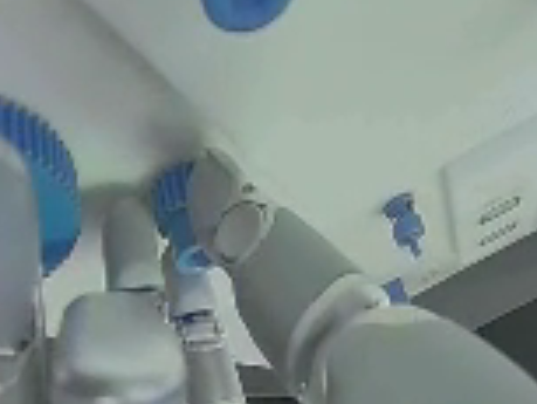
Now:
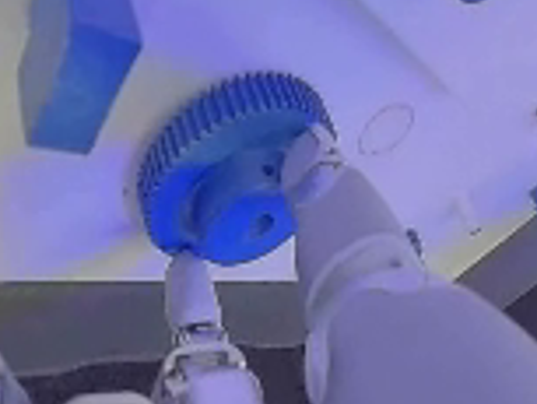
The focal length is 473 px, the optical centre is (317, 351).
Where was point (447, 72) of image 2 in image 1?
[240, 135]
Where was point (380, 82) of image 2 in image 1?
[160, 131]
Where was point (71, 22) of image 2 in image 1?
moved
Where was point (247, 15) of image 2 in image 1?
out of view
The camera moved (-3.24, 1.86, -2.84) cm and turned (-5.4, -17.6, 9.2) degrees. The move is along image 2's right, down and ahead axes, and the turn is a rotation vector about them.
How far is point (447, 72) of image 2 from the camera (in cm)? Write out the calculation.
Same point in image 1: (240, 135)
Lens distortion: too large to triangulate
Depth by eye ~ 13.2 cm
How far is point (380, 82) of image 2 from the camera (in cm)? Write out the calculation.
Same point in image 1: (160, 131)
Lens distortion: too large to triangulate
Depth by eye ~ 14.1 cm
